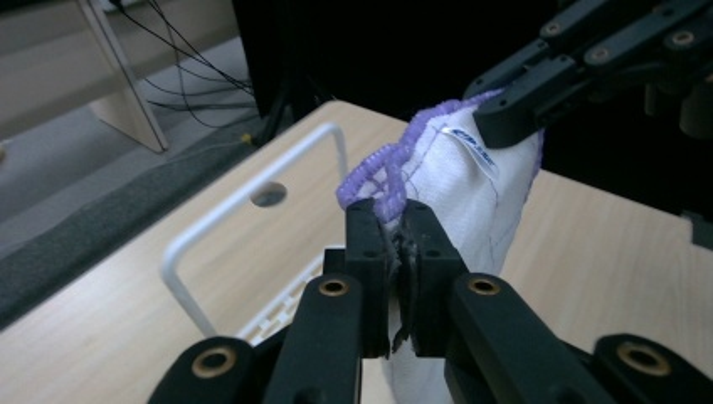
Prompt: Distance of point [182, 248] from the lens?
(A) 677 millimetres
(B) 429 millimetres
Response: (B)

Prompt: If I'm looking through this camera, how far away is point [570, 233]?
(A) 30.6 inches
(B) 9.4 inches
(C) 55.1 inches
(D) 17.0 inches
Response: (D)

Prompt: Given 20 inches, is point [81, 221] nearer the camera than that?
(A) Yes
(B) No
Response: (B)

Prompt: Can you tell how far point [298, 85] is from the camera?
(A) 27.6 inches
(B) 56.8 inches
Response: (B)

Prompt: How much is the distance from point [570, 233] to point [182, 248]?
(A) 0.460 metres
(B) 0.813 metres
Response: (A)

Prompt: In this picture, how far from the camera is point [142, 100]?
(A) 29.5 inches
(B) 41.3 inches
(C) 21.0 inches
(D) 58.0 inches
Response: (D)

